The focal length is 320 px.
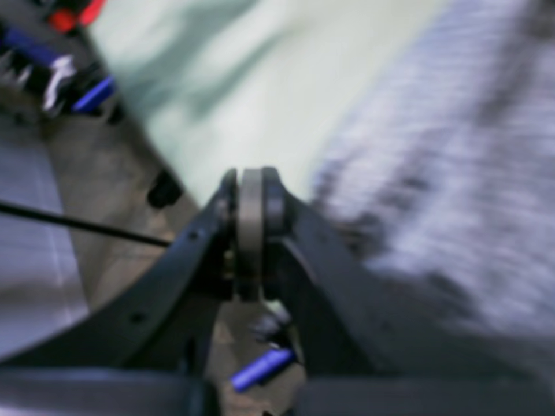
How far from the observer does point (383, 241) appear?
0.497ft

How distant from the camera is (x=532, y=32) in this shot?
0.478 feet

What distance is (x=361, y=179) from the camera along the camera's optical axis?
0.163m

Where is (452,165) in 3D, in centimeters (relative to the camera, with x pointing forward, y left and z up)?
(14.7, -7.8, 1.9)

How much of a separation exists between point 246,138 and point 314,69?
0.061 metres

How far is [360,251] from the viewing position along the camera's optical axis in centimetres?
15.5

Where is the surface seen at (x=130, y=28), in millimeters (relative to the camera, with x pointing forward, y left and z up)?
(336, 161, 197)

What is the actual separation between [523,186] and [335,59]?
4.76 inches

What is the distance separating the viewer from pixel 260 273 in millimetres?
95

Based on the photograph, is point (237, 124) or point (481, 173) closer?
point (481, 173)

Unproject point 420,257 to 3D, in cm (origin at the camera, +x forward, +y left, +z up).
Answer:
(14.3, -6.3, -2.2)

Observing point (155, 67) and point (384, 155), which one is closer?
point (384, 155)

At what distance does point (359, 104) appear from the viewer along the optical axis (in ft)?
0.577

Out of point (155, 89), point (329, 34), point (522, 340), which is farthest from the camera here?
point (155, 89)

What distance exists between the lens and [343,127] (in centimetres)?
17.7

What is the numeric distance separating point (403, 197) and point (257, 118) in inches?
4.31

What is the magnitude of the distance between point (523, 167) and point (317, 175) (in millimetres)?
88

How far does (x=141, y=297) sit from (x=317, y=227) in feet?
0.160

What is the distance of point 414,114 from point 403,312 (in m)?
0.125

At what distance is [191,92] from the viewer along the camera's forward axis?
0.834 ft

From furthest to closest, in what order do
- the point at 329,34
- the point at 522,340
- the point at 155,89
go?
1. the point at 155,89
2. the point at 329,34
3. the point at 522,340

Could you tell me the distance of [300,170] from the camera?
0.186 metres

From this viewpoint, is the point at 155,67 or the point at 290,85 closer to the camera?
the point at 290,85
